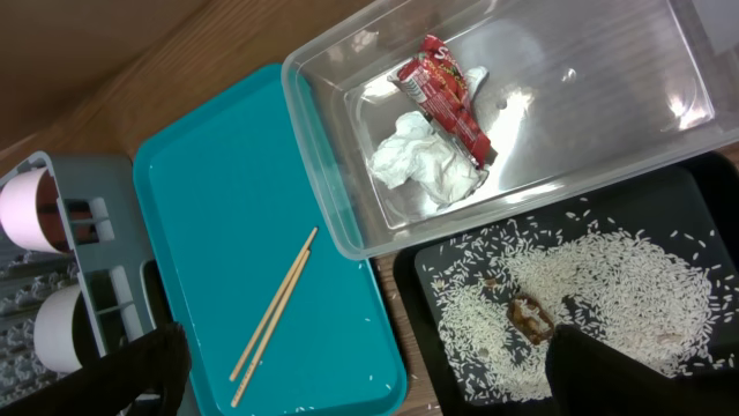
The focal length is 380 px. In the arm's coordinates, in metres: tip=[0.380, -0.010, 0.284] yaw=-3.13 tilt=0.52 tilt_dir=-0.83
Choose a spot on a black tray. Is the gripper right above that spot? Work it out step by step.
Black tray: pixel (671, 188)
Spot straight below the gripper: (474, 229)
Offset right in the image ~ 0.155 m
Offset up in the image ~ 0.039 m
Image right, in the arm's axes = (cos(yaw), sin(yaw)) = (cos(-3.13), sin(-3.13)) = (-1.000, -0.012)
Image up, in the arm's axes = (-sin(yaw), cos(yaw)) = (0.012, -1.000)
Move = offset right * image right + offset up * image up = 0.155 * (-1.000, -0.012) + 0.039 * (0.012, -1.000) = (-0.155, -0.041) m
New position = tip + move = (0.380, -0.010) + (-0.155, -0.041) = (0.225, -0.051) m
Distance to move = sqrt((-0.155)**2 + (-0.041)**2) = 0.160 m
Lined up (within 0.02 m)? 0.160 >= 0.02, so no
